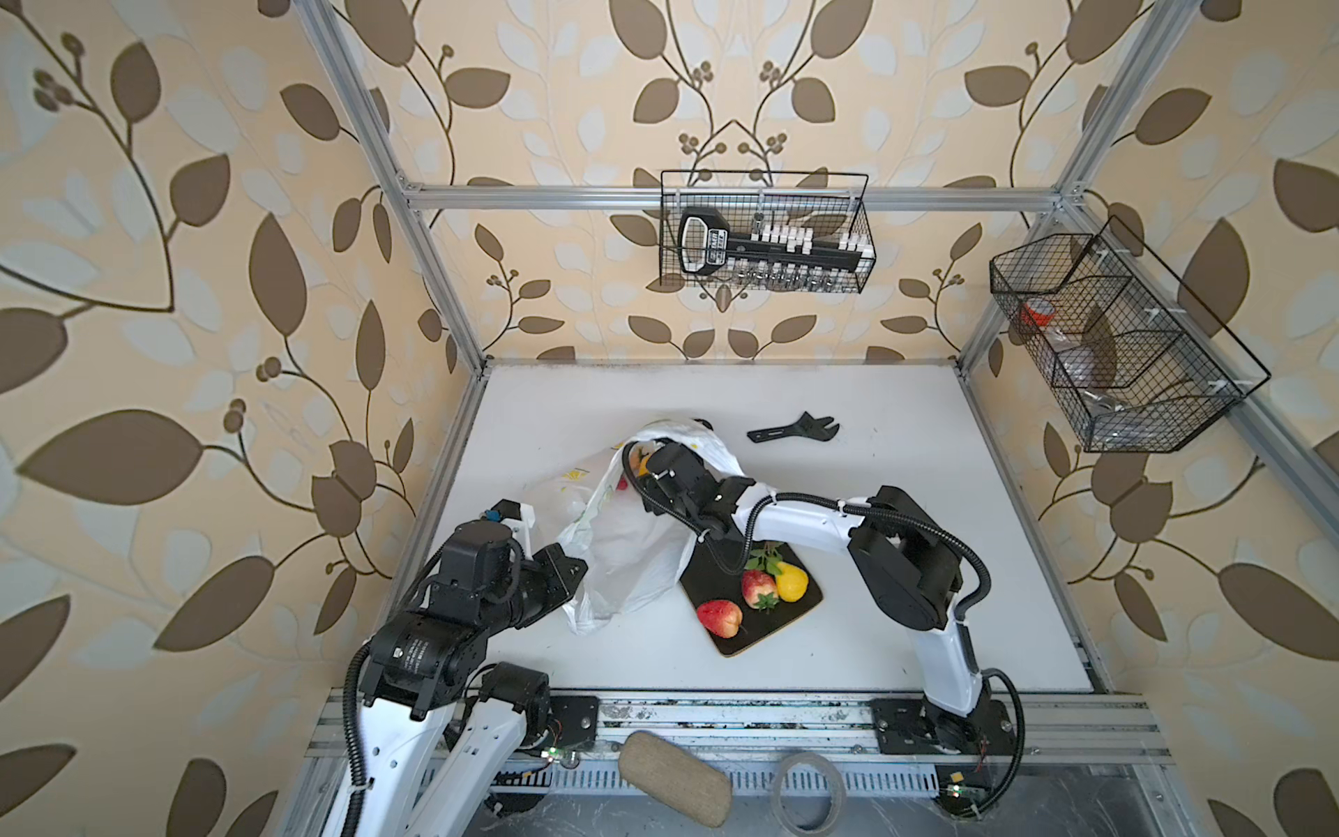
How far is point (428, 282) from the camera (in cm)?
106.7
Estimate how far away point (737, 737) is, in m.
0.74
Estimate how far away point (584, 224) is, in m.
0.99
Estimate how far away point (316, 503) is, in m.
0.75
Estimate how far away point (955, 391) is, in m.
1.18
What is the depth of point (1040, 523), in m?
1.01
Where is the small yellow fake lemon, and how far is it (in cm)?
(793, 582), 83.8 cm
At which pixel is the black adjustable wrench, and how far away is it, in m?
(822, 429), 1.095 m
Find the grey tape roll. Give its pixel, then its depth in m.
(835, 780), 0.722 m
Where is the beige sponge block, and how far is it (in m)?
(659, 767), 0.689 m
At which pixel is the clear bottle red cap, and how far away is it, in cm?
(1098, 403), 73.3 cm
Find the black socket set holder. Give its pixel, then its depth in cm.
(707, 241), 85.5 cm
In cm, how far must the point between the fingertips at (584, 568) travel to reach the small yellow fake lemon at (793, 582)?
34.9
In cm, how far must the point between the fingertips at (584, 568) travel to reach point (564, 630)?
8.7
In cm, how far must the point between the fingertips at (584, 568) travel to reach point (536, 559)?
10.6
